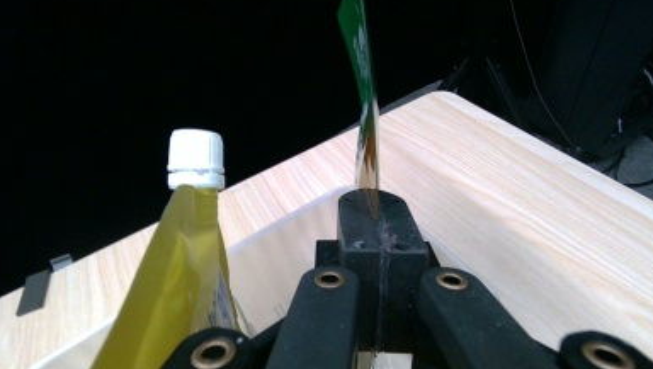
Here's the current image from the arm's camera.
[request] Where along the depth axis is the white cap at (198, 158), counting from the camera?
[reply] 13.5 cm.
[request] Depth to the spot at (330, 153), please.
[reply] 43.3 cm.
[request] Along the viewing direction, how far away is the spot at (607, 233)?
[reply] 30.3 cm.
